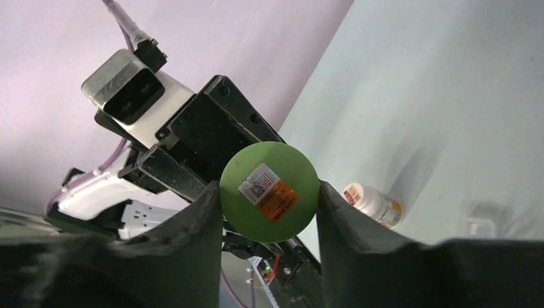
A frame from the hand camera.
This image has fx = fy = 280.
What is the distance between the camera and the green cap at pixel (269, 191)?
5.1in
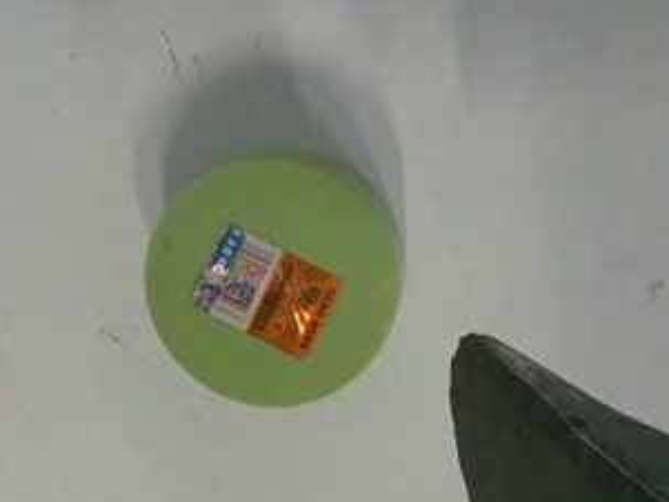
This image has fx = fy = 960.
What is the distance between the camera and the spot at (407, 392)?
7.9in
